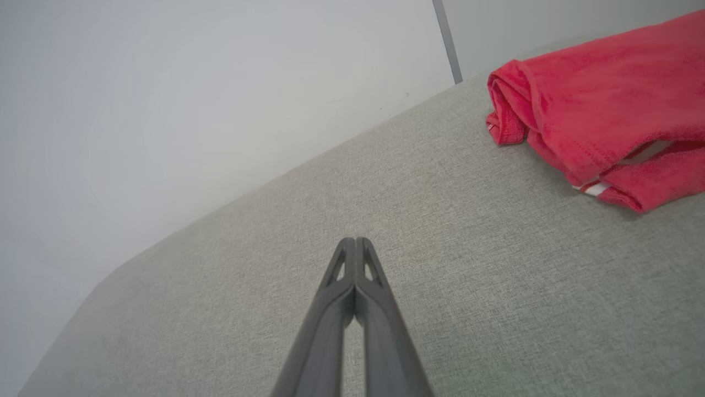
**Tell me which of the spot at pixel (394, 166) and the garment @ (600, 110) is more distant from the lens.
A. the garment @ (600, 110)
B. the spot at pixel (394, 166)**
B. the spot at pixel (394, 166)

**Taking depth into account, what's the distance between the spot at pixel (178, 286) and the garment @ (600, 110)?
A. 24 cm
B. 86 cm
C. 46 cm
D. 13 cm**
C. 46 cm

**If you measured from the camera, would the spot at pixel (74, 253) or the spot at pixel (456, 30) be closer?
A. the spot at pixel (456, 30)
B. the spot at pixel (74, 253)**
A. the spot at pixel (456, 30)

**camera to the spot at pixel (211, 231) distance pls
A. 42 cm
B. 21 cm
C. 10 cm**
A. 42 cm

**Say the depth of the spot at pixel (486, 174).
A. 12 cm
B. 44 cm
C. 23 cm**
C. 23 cm

